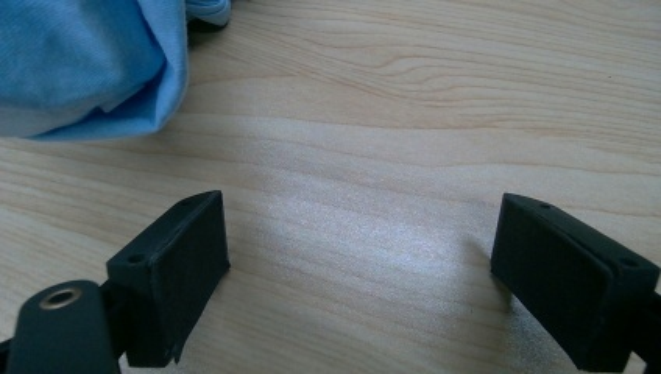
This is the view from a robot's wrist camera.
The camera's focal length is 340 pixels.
Depth reading at pixel (629,109) (cm)?
=> Seen from the camera, pixel (629,109) lies at a depth of 13.3cm.
Please compare the blue cloth at (86,63) and pixel (27,208) and say which is nearer to the camera.
=> Of pixel (27,208) and the blue cloth at (86,63), the one nearer the lens is the blue cloth at (86,63).
Find the distance between pixel (222,145) and the camera. (in cm)
=> The range from the camera to pixel (222,145) is 12.3cm.
I need the actual distance from pixel (287,77) to the blue cloth at (86,63), not the on-screen one. (in cm)
=> A string stretched from pixel (287,77) to the blue cloth at (86,63) would measure 8.6cm.
Which of pixel (95,94) or pixel (287,77) is the shorter distance from the camera?
=> Of pixel (95,94) and pixel (287,77), nearest the camera position is pixel (95,94).
I want to know how far pixel (538,122) is from the camera. (in cm)
=> Pixel (538,122) has a depth from the camera of 13.0cm.
Distance of pixel (368,240) from the lens (cm)?
=> Pixel (368,240) lies at roughly 10.6cm from the camera.
Kindly provide the distance between pixel (95,94) and pixel (538,122). (in cm)
=> Taking depth into account, pixel (95,94) and pixel (538,122) are 14.2cm apart.
